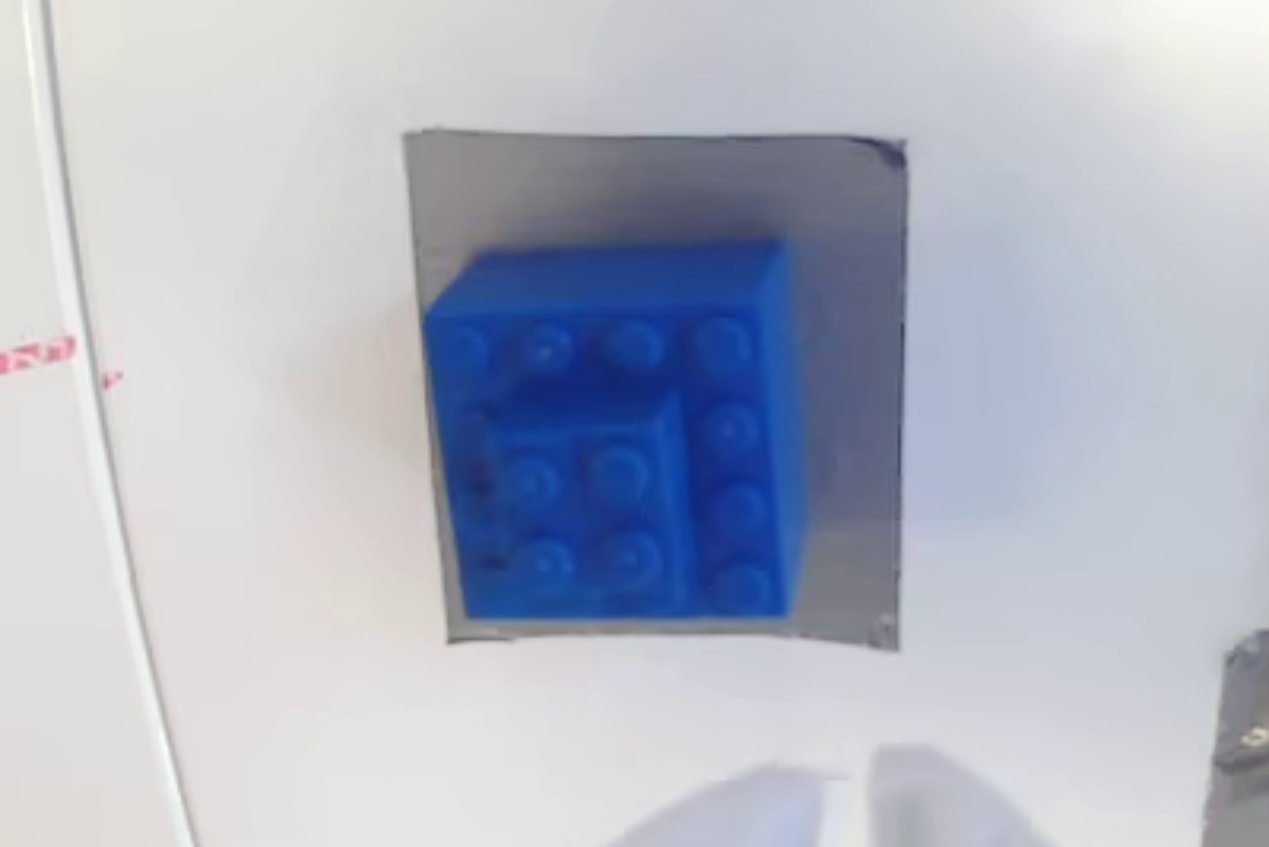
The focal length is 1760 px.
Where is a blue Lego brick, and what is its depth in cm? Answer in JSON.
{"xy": [613, 382], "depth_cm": 16.1}
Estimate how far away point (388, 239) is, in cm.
18.0
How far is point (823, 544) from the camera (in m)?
0.19
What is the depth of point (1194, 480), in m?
0.18
